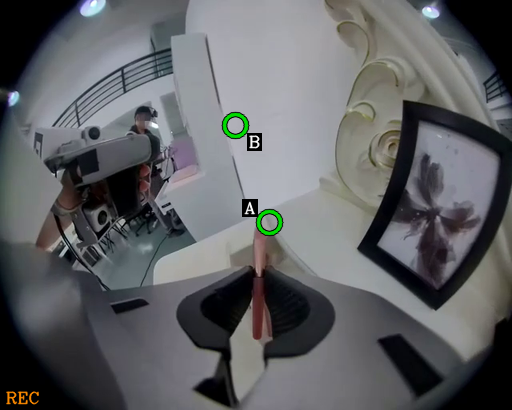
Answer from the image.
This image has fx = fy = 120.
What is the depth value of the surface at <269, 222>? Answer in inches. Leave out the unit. 7.2
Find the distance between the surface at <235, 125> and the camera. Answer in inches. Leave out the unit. 25.9
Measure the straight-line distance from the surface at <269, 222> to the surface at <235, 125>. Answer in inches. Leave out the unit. 28.3
